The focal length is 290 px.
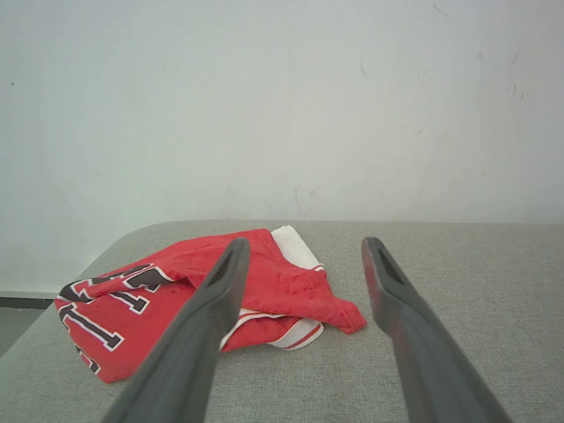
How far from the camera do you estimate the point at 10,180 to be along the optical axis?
684 mm

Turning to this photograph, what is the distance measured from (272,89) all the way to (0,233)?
0.766 metres

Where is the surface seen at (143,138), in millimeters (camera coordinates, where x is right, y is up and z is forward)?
(-271, 144, 601)

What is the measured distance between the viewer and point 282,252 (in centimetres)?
39.0

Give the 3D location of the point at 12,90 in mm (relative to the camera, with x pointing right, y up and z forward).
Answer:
(-513, 230, 581)

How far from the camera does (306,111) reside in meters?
0.538

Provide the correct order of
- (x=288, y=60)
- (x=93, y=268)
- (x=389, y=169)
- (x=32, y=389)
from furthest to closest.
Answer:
(x=389, y=169) → (x=288, y=60) → (x=93, y=268) → (x=32, y=389)

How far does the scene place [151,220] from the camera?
695 mm

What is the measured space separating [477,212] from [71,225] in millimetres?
929

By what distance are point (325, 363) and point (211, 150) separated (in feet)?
1.533

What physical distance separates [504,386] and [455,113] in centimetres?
46.2

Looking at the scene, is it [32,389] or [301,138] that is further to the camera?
[301,138]

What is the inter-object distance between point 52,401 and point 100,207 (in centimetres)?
52.2

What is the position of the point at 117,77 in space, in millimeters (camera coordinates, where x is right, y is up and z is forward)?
(-297, 242, 548)

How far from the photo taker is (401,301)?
0.239 feet

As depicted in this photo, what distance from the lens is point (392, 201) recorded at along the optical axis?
1.988ft

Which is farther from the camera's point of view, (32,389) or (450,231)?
(450,231)

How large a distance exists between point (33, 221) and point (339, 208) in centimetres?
71.8

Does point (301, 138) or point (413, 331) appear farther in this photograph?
point (301, 138)

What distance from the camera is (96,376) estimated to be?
26.2 cm

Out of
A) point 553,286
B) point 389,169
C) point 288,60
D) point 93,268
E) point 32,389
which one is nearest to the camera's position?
point 32,389

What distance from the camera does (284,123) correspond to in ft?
1.815

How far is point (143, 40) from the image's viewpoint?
51.3 centimetres
